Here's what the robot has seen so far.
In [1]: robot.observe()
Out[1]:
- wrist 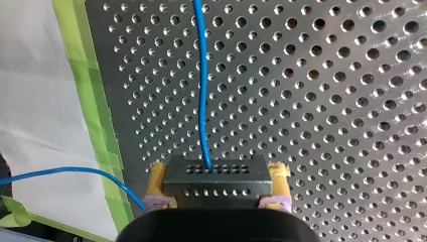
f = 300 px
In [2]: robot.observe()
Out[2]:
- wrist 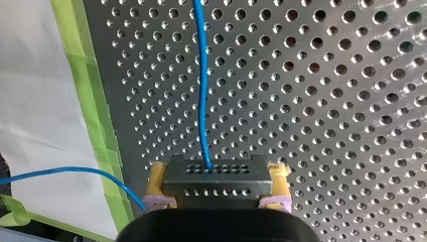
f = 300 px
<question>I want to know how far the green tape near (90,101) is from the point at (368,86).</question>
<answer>295 millimetres</answer>
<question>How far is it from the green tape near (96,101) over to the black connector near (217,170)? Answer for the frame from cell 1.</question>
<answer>282 millimetres</answer>
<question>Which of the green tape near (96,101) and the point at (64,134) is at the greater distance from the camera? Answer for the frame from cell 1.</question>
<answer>The point at (64,134)</answer>
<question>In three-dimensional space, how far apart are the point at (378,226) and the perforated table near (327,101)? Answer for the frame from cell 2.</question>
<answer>152 millimetres</answer>
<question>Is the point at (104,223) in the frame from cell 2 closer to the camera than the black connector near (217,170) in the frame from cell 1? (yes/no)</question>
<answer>No</answer>
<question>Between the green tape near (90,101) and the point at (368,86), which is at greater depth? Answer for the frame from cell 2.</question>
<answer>The green tape near (90,101)</answer>
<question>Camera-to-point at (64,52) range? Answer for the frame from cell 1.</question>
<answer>338 millimetres</answer>
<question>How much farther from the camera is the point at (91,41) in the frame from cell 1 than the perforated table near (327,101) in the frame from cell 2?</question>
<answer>56 millimetres</answer>
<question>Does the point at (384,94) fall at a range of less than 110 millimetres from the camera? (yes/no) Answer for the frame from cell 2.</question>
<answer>No</answer>
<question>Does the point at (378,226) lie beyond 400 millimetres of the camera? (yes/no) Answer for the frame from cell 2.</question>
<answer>No</answer>
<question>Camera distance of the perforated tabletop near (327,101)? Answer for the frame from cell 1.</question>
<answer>257 millimetres</answer>
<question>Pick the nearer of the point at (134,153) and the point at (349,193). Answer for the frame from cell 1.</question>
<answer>The point at (349,193)</answer>
